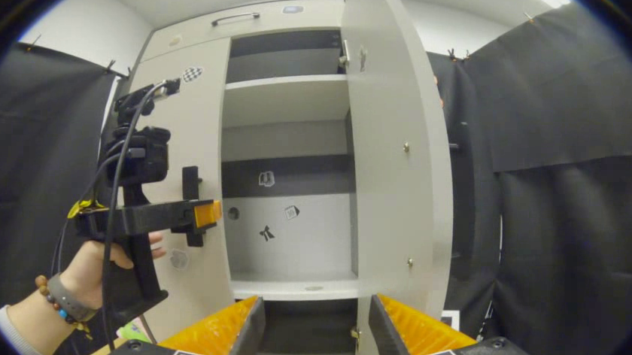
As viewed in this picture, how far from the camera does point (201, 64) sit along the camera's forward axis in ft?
0.584

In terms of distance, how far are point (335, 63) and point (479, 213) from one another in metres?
0.357

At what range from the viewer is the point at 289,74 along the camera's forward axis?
0.749 feet

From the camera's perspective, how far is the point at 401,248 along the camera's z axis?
0.295 ft

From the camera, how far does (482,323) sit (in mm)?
333

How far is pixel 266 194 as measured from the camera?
29.1 centimetres

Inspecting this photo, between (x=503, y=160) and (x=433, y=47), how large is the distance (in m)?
0.297

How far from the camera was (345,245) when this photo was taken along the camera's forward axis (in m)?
0.280

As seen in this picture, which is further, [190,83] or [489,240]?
[489,240]

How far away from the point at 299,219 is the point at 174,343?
23.3 cm

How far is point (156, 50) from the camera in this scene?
0.183m

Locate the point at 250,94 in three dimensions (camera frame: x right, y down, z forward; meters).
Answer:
(-0.059, -0.088, 0.205)

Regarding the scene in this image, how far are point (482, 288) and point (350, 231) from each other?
0.332 metres

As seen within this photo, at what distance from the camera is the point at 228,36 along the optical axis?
0.183 meters

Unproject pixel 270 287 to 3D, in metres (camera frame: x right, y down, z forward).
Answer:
(-0.043, 0.115, 0.198)

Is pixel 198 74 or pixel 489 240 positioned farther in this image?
pixel 489 240

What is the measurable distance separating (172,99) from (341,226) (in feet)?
0.790

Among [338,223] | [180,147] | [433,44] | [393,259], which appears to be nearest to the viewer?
[393,259]

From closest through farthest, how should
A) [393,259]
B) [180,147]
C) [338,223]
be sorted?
[393,259] < [180,147] < [338,223]

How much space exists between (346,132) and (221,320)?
0.825 ft

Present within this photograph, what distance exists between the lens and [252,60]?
228 millimetres

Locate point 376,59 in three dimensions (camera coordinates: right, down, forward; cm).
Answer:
(3.0, -6.8, 10.4)
